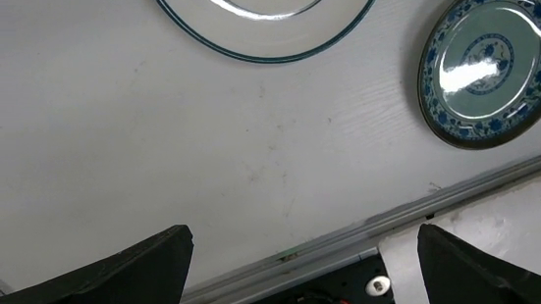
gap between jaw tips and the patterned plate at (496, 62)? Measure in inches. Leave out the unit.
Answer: 11.4
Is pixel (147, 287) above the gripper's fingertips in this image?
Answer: no
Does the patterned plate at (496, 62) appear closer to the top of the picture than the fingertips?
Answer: yes
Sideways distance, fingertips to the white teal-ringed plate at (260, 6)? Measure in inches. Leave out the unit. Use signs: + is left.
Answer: +1.4
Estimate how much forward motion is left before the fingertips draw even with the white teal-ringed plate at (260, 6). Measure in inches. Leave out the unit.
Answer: 8.0
